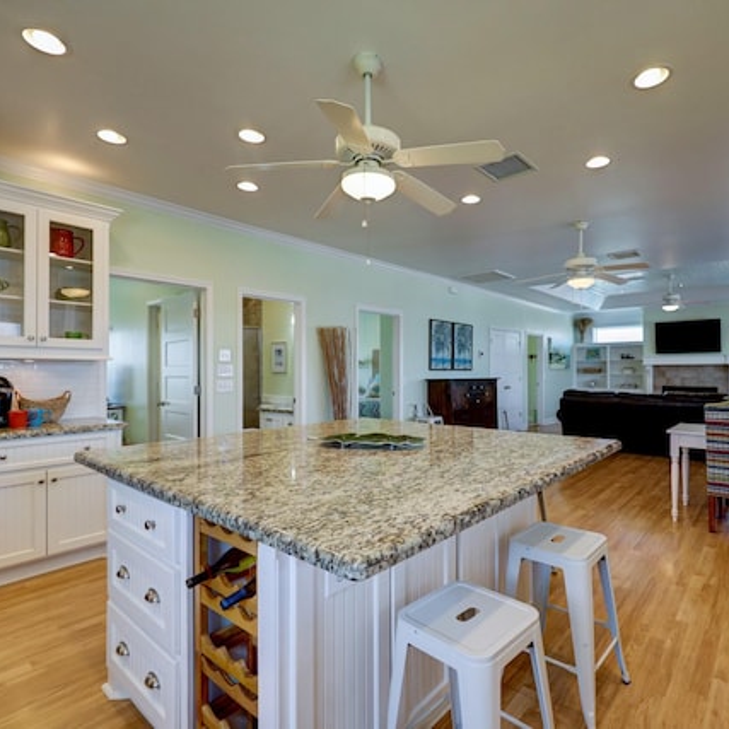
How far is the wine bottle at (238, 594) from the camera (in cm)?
122.5
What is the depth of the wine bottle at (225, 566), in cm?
135.7
